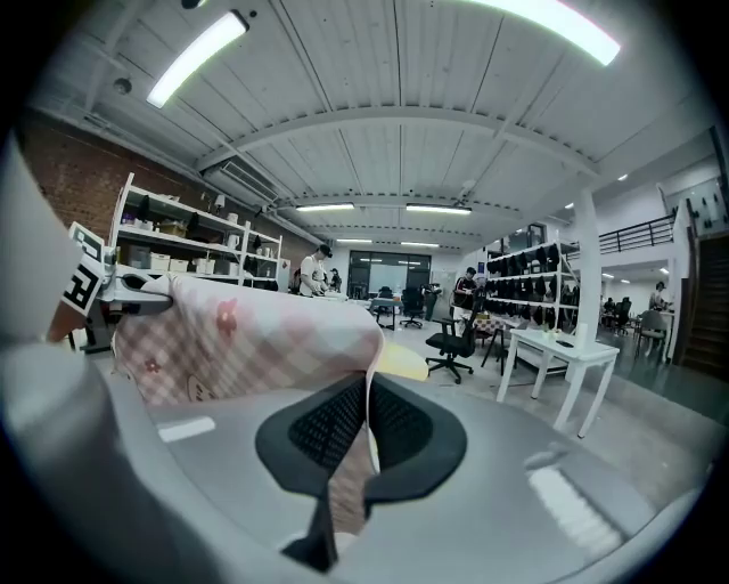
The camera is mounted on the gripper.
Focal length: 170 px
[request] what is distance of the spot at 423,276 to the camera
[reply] 456.3 cm
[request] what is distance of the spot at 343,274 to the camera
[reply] 478.1 cm
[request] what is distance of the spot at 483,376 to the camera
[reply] 143.7 cm
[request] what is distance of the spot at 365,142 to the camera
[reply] 179.1 cm
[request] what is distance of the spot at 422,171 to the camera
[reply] 228.6 cm
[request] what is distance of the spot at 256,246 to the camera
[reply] 260.7 cm
